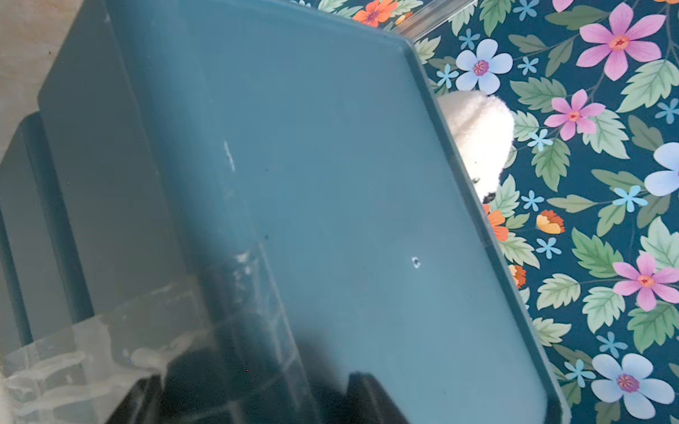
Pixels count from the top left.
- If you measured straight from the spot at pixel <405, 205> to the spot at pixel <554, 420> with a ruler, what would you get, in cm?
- Around 13.0 cm.
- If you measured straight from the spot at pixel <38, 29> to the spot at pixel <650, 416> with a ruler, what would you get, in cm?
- Around 92.4 cm.
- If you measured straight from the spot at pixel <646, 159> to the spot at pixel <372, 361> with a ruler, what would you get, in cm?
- Around 68.9 cm.
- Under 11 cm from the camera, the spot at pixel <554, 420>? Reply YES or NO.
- NO
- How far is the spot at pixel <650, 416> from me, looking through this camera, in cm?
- The spot at pixel <650, 416> sits about 70.6 cm away.
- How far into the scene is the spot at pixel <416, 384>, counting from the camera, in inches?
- It's roughly 5.3 in from the lens.
